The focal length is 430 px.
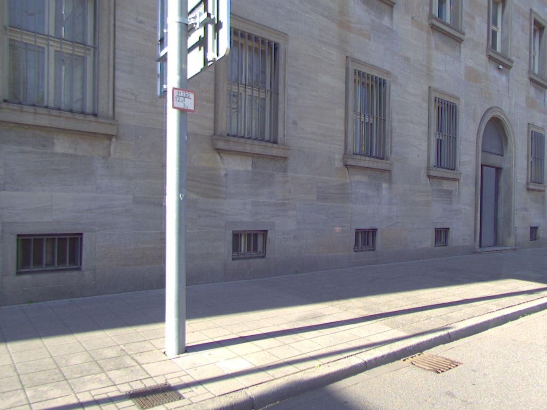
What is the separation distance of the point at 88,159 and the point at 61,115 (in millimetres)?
680

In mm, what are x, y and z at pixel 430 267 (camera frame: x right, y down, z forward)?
(3740, 1425, 9931)

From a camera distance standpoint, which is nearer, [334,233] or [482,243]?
[334,233]

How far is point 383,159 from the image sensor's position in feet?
34.1

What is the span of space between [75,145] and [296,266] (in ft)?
15.1

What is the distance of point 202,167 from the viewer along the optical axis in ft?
25.0

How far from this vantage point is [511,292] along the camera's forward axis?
24.5 ft

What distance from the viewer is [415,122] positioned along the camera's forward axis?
11.4m

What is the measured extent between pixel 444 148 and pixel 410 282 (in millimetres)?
6282

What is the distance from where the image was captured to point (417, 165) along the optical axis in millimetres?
11409

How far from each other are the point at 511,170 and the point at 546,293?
8746 millimetres

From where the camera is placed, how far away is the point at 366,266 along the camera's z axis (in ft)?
32.1

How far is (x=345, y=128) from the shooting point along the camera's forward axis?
9761mm

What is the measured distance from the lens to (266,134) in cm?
873

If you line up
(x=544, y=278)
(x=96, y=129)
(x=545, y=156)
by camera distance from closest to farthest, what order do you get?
(x=96, y=129) < (x=544, y=278) < (x=545, y=156)

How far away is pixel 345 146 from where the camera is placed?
9.76 metres

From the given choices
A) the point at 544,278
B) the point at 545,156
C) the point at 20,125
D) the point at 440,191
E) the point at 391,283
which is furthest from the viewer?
the point at 545,156

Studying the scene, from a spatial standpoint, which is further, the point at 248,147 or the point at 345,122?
the point at 345,122

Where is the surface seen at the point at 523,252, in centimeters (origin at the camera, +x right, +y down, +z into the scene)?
(833, 152, 1374)

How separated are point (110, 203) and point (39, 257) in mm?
1184

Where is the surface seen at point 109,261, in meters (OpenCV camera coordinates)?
(-2.47, 0.83, 6.68)

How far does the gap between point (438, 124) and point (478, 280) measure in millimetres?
5044

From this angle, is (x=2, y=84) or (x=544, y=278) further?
(x=544, y=278)
